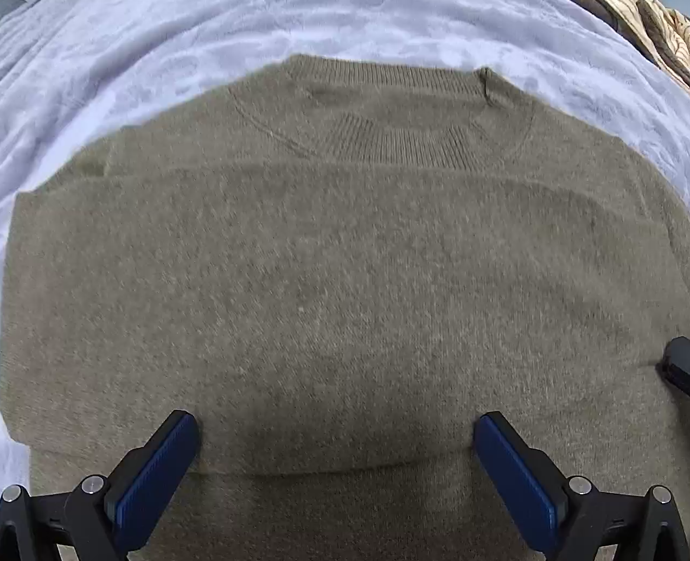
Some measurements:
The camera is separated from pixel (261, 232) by 0.143 metres.
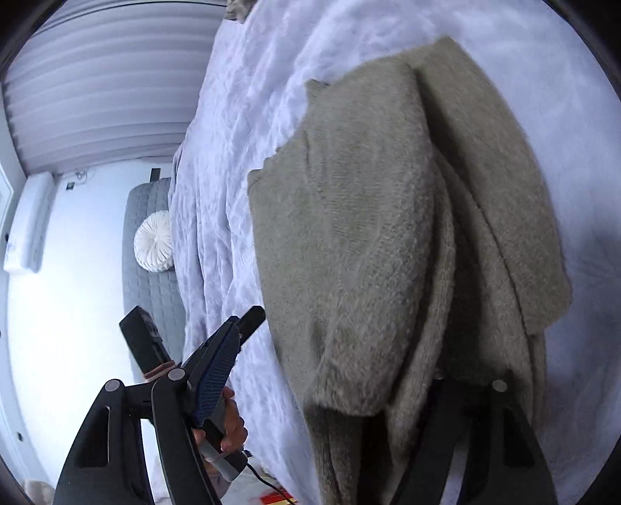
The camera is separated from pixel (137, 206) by 1.383 metres.
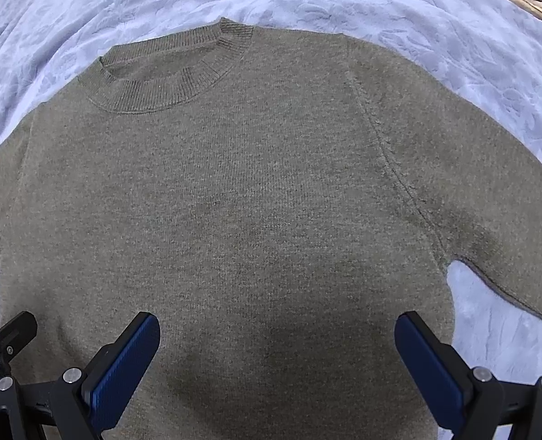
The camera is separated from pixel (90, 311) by 0.160 metres.
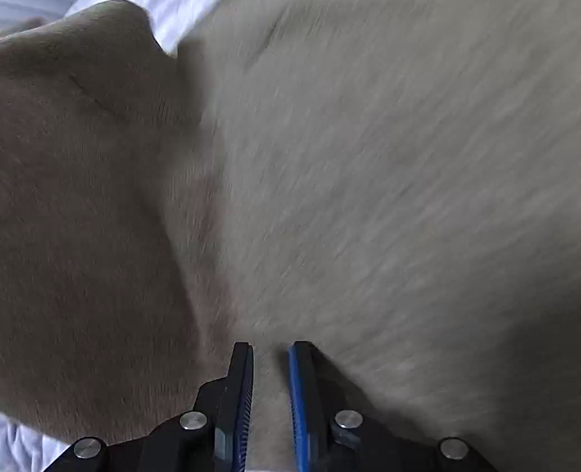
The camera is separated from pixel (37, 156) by 0.107 metres.
